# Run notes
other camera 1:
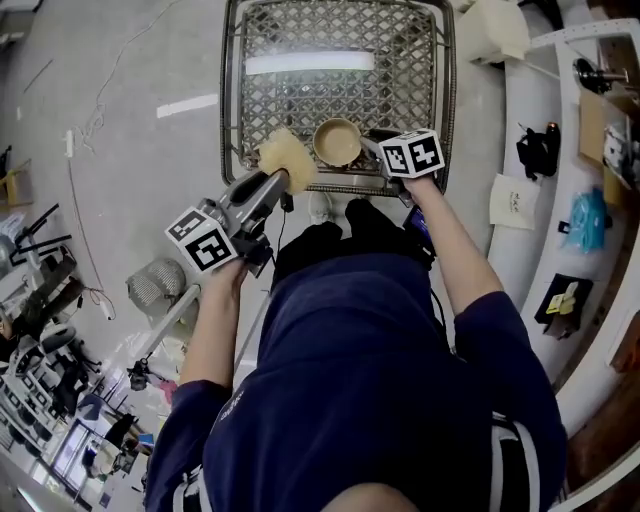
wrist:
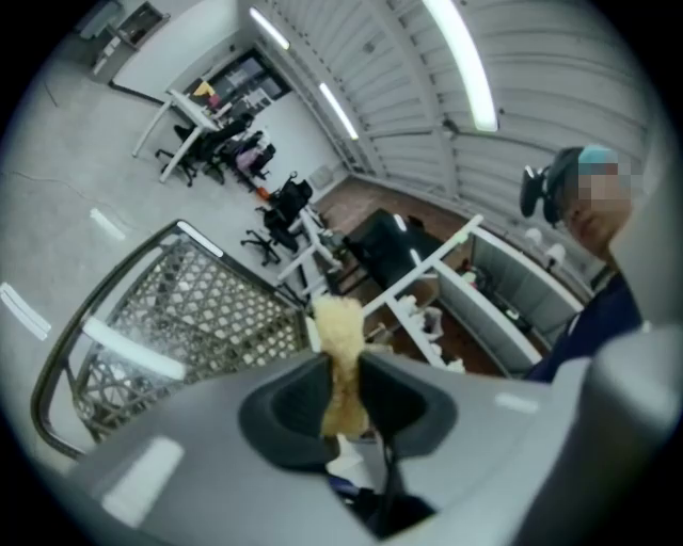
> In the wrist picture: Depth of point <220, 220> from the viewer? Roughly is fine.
around 1.7 m
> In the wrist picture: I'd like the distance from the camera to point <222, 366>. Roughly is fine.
around 0.3 m
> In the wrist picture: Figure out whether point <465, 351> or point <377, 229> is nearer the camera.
point <465, 351>
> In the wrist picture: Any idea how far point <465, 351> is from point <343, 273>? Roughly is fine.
around 1.7 m
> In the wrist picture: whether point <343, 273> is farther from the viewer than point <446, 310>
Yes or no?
yes
